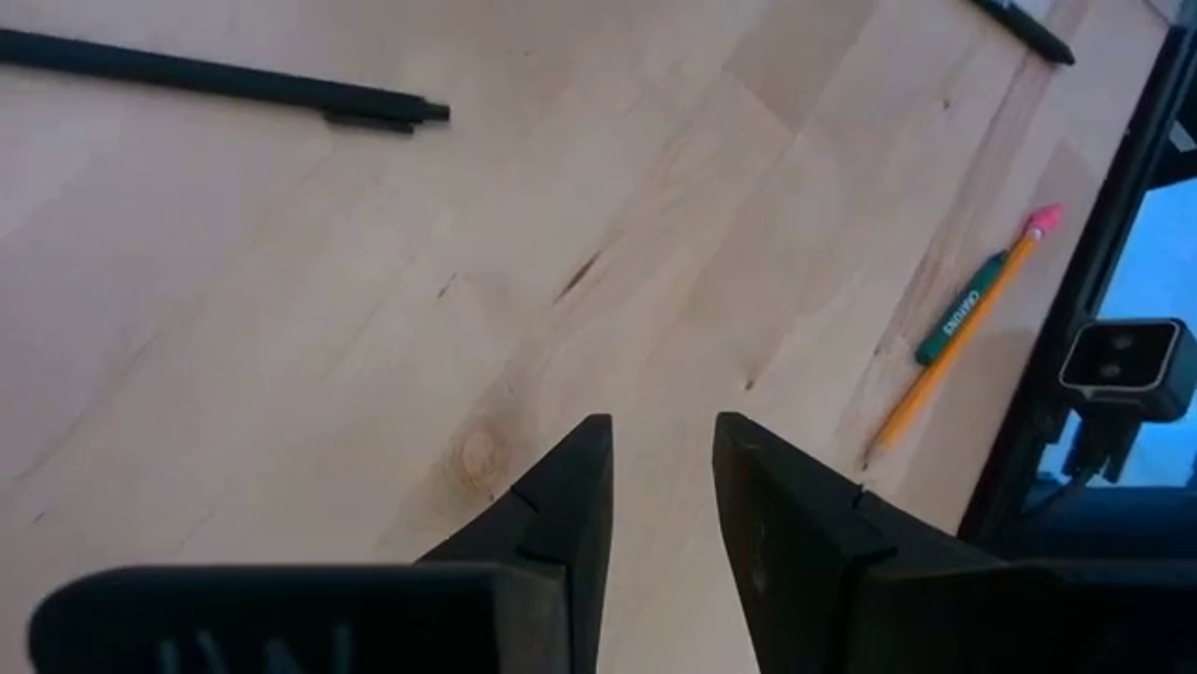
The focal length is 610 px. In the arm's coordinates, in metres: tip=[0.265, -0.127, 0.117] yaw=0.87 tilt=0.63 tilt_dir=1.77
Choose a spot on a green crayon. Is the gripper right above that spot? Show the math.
Green crayon: at (951, 322)
Where the gripper would land: (495, 435)
Gap right in the image ≈ 0.229 m
Gap up in the image ≈ 0.053 m
Image right, in the arm's axes = (cos(yaw), sin(yaw)) = (cos(0.87), sin(0.87)) = (0.645, 0.764)
Image up, in the arm's axes = (-sin(yaw), cos(yaw)) = (-0.764, 0.645)
Move = gap right * image right + gap up * image up = 0.229 * (0.645, 0.764) + 0.053 * (-0.764, 0.645) = (0.107, 0.209) m
Target = tip + move = (0.265, -0.127) + (0.107, 0.209) = (0.372, 0.082) m
Distance to move = sqrt(0.107^2 + 0.209^2) = 0.235 m
Lined up (within 0.02 m)? 0.235 >= 0.02, so no
